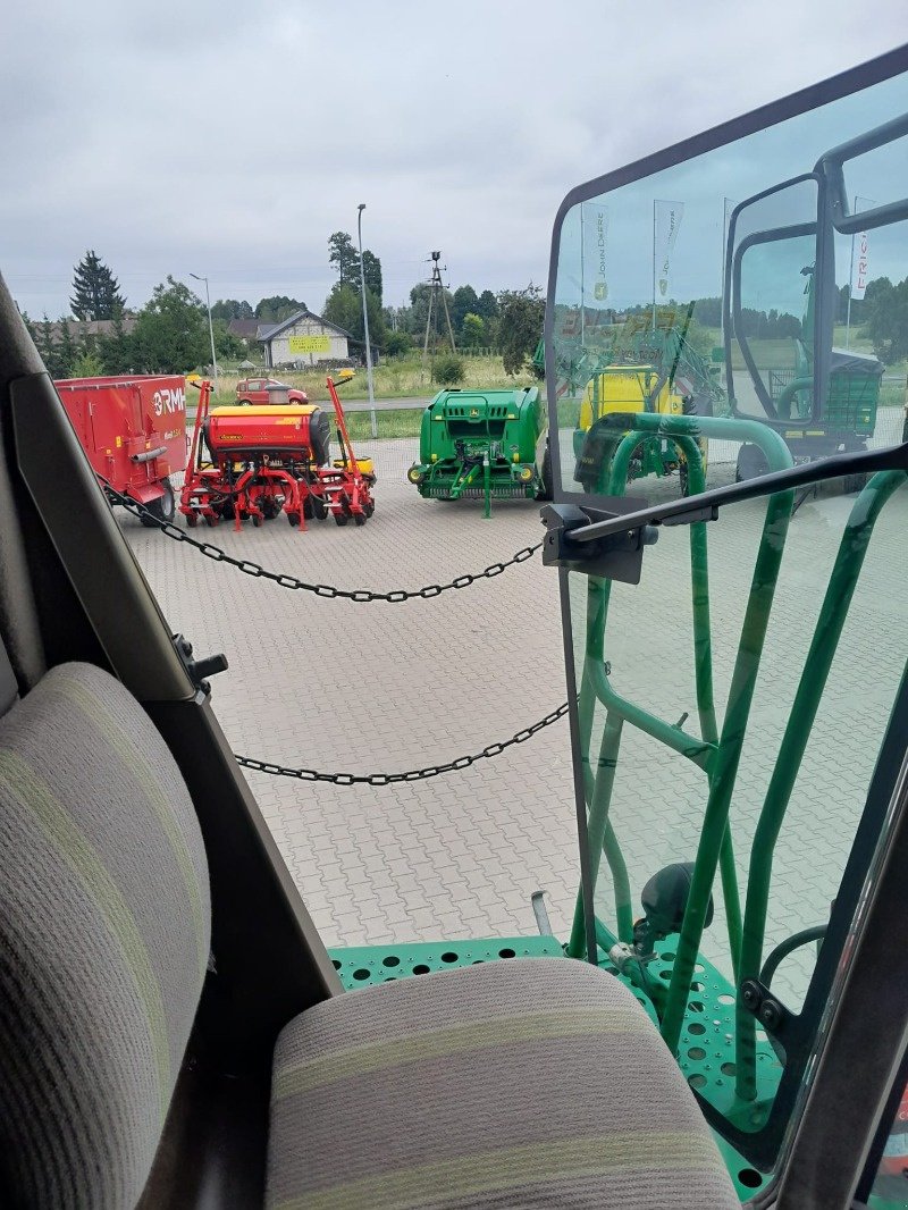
Could you estimate how far the green handrail at pixel (x=704, y=679) is from the camera, in metres? Reply in plain English.
The camera is 2.19 m from the green handrail at pixel (x=704, y=679).
If you measured the green handrail at pixel (x=704, y=679) with a tape, what would you get along its longest side, in metres? Reply in plain English.
around 0.99 m
Straight-line distance, the green metal step at pixel (x=433, y=956) to the green handrail at pixel (x=704, y=679), in metres? Reply in plain English.
~0.96 m
